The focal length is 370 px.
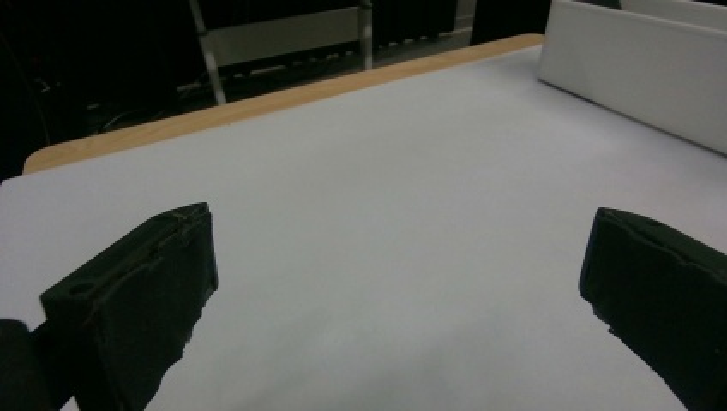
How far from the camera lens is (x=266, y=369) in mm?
188

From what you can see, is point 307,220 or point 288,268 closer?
point 288,268

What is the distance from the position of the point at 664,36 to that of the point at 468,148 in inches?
7.81

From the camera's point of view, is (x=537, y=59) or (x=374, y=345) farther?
(x=537, y=59)

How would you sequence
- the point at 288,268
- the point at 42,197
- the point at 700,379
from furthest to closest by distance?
1. the point at 42,197
2. the point at 288,268
3. the point at 700,379

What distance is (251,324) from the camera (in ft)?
0.680

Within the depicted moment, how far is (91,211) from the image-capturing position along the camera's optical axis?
28.4cm

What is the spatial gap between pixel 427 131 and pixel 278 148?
5.79 inches

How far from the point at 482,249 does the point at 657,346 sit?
0.179 meters

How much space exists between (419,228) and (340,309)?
85 mm

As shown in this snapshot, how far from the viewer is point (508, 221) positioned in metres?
0.268

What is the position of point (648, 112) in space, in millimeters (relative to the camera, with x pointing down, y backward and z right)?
(-92, -364, 284)

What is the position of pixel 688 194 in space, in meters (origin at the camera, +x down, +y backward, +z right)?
(-0.009, -0.290, 0.257)

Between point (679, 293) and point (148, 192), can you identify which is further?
point (148, 192)

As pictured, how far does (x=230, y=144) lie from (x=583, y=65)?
38.3 cm

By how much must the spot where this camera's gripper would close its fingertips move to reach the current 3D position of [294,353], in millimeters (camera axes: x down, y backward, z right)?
(71, -81, -46)

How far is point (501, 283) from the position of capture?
0.741 ft

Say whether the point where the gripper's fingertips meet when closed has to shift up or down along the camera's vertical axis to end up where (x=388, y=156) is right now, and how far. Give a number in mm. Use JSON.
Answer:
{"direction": "up", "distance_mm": 51}

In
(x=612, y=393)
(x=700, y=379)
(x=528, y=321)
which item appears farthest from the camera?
(x=528, y=321)

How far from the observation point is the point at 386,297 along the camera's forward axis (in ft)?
0.720

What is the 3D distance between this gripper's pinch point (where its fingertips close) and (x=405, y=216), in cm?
16.3

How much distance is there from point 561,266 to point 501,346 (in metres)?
0.077

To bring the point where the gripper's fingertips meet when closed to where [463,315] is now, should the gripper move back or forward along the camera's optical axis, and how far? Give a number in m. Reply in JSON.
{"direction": "forward", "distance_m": 0.097}

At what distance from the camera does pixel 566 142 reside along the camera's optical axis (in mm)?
350

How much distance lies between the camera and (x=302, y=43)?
1.703 m

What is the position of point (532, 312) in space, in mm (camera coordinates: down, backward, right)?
(61, -209, 96)

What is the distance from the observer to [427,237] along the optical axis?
257mm
